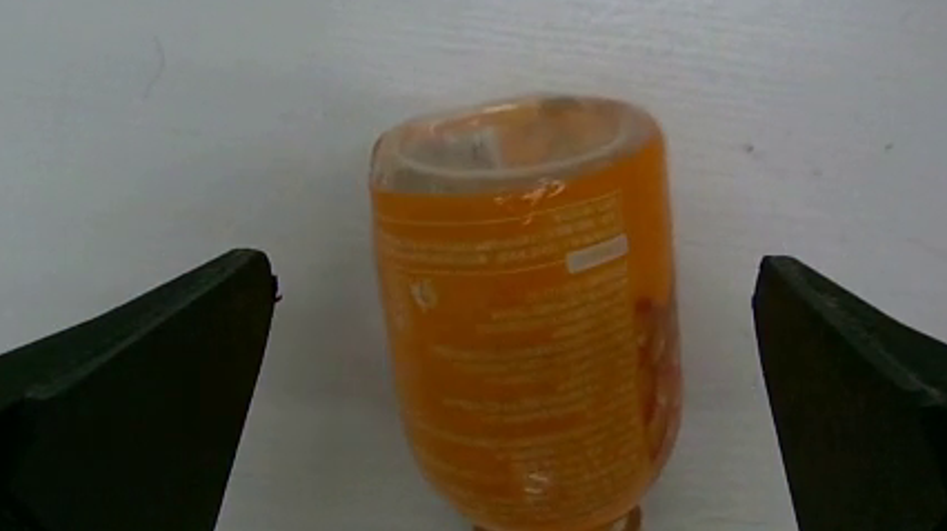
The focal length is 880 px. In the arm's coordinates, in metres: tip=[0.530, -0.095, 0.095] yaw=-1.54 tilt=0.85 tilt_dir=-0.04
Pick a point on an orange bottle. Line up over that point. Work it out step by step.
Orange bottle: pixel (530, 345)
Where the gripper would land: (506, 269)
Offset right in the image ≈ 0.004 m
Offset up in the image ≈ -0.015 m
Image right, in the arm's axes = (cos(yaw), sin(yaw)) = (cos(-1.54), sin(-1.54)) = (0.031, -1.000)
Image up, in the arm's axes = (-sin(yaw), cos(yaw)) = (1.000, 0.031)
Move = offset right × image right + offset up × image up = 0.004 × (0.031, -1.000) + (-0.015) × (1.000, 0.031) = (-0.015, -0.004) m
Goal = tip + move = (0.530, -0.095) + (-0.015, -0.004) = (0.515, -0.099) m
Length of the move = √((-0.015)² + (-0.004)²) = 0.016 m
Already lined up (within 0.02 m)? 0.016 < 0.02, so yes
